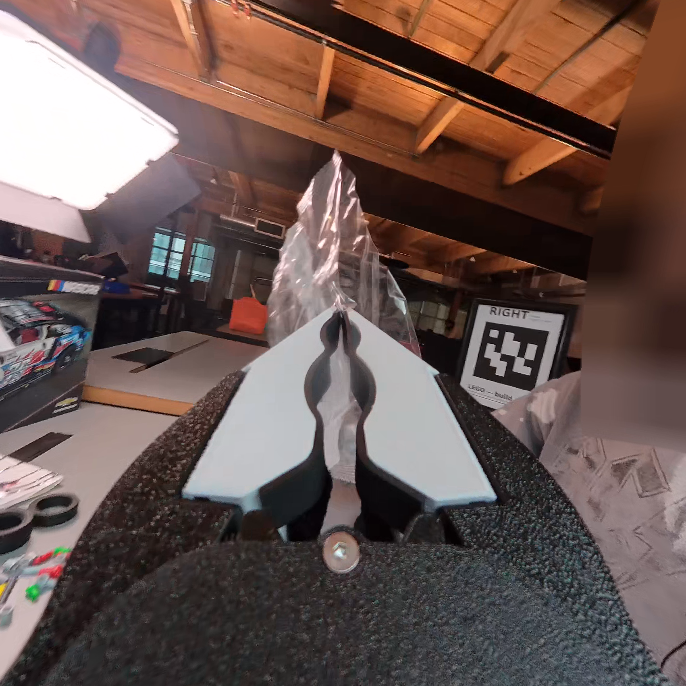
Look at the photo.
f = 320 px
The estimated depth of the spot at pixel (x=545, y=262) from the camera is 4.63 meters.
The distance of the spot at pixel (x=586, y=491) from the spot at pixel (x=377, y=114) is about 4.49 meters.
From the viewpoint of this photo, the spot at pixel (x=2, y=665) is 0.22 meters away.
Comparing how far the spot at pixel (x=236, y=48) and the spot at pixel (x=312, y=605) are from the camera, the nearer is the spot at pixel (x=312, y=605).
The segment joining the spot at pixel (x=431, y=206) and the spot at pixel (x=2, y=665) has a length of 4.69 meters.
